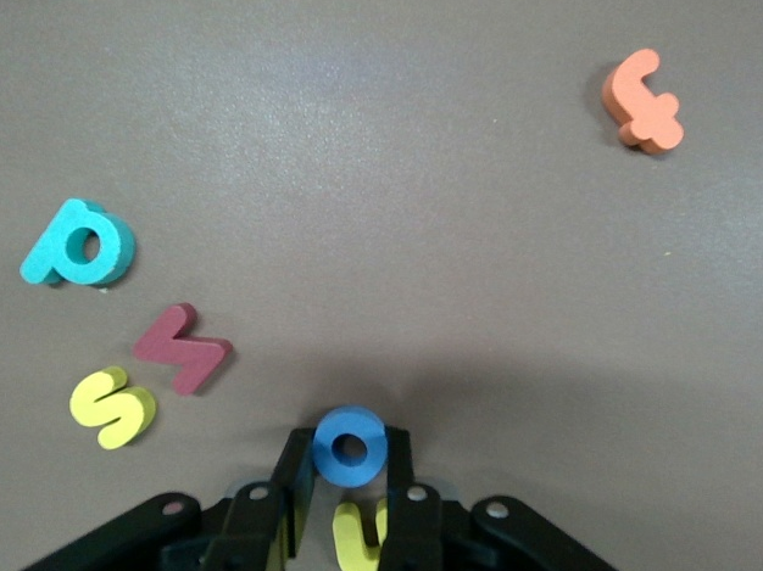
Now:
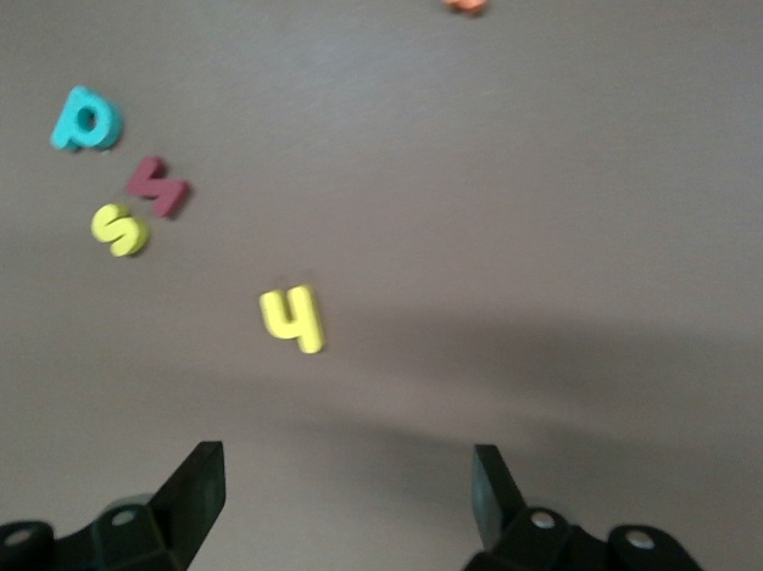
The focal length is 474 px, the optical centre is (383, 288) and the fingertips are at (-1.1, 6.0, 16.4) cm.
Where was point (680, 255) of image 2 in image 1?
out of view
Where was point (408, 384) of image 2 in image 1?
out of view
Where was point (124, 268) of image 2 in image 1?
[117, 464]
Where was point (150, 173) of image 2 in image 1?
[177, 329]
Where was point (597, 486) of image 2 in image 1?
out of view
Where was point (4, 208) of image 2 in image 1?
out of view
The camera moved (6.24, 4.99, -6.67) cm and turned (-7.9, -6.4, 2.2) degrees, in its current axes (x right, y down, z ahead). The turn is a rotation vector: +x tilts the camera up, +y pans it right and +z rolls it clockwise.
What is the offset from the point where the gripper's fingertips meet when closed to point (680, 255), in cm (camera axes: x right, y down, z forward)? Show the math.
In image 1: out of view, so can't triangulate
Depth by eye ≈ 20.8 cm
Right of the camera ≈ 13.2 cm
Down from the camera ≈ -1.5 cm
Offset = (right, down, depth) − fingertips = (13.2, -1.5, 20.8) − (-1.1, 6.0, 16.4) = (14.3, -7.5, 4.4) cm
If I closed now, would that point be between the fingertips? no
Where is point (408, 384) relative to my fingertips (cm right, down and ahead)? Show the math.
In image 1: out of view, so can't triangulate
Depth by eye ≈ 23.6 cm
Right of the camera = (x − centre x) × depth / focal length = (408 − 383) × 23.6 / 474 = 1.2 cm
Down from the camera = (y − centre y) × depth / focal length = (384 − 288) × 23.6 / 474 = 4.8 cm
Offset = (right, down, depth) − fingertips = (1.2, 4.8, 23.6) − (-1.1, 6.0, 16.4) = (2.3, -1.2, 7.2) cm
If I closed now, would that point be between the fingertips? no
